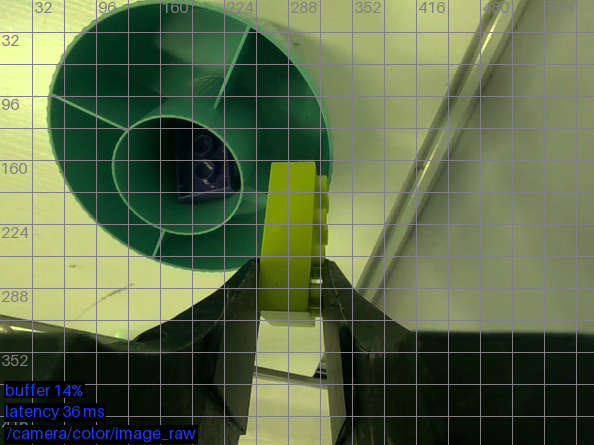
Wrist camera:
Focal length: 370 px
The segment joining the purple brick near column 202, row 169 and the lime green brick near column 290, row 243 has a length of 0.096 m.
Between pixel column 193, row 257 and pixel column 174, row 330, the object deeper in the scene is pixel column 193, row 257.
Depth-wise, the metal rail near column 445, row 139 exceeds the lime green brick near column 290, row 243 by 0.155 m.
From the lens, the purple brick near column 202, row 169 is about 0.210 m away.
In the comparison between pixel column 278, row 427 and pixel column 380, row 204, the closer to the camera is pixel column 380, row 204.
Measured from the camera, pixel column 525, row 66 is 0.241 m away.
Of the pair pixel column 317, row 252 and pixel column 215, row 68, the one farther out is pixel column 215, row 68.
